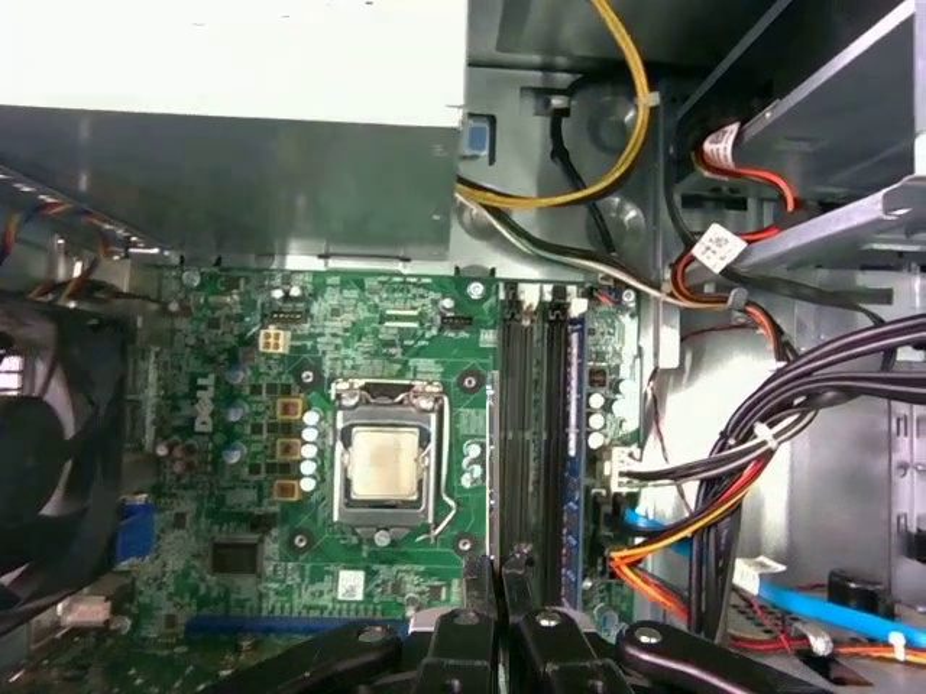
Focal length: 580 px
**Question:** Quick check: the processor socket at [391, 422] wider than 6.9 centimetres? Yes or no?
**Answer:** No

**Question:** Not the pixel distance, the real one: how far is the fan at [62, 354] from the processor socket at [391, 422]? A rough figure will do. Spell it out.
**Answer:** Thirteen centimetres

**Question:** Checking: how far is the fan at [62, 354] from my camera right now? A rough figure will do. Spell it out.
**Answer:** Nineteen centimetres

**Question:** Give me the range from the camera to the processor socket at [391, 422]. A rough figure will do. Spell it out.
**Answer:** Twenty-six centimetres

